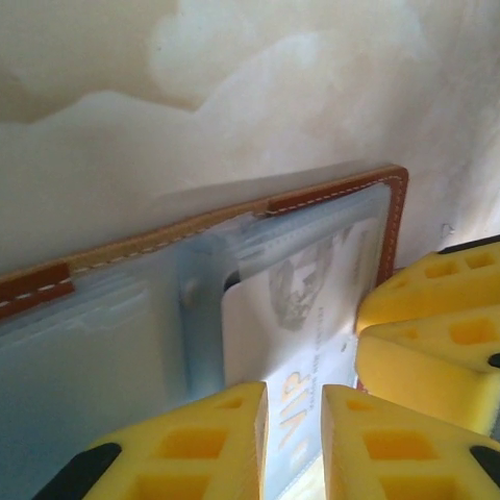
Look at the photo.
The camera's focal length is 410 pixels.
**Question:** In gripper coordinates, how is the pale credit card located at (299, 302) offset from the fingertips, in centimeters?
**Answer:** 0.1 to the right / 1.9 up / 1.3 forward

